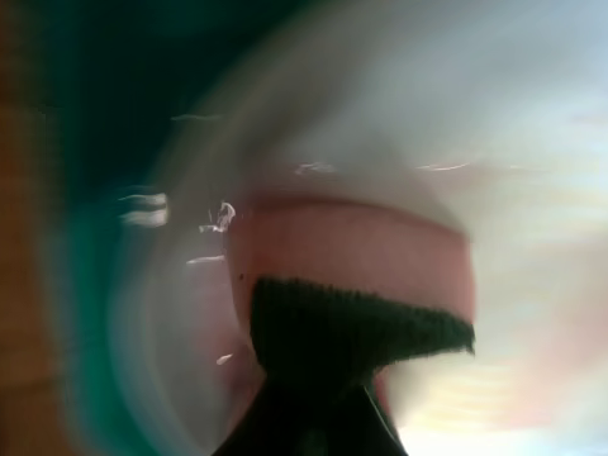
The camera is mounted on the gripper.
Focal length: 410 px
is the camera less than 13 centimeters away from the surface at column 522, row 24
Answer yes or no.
Yes
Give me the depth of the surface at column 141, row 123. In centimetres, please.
8.9 centimeters
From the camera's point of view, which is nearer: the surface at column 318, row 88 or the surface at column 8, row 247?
The surface at column 318, row 88
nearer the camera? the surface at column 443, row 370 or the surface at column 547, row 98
The surface at column 547, row 98
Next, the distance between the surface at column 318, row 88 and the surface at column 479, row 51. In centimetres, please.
3.0 centimeters
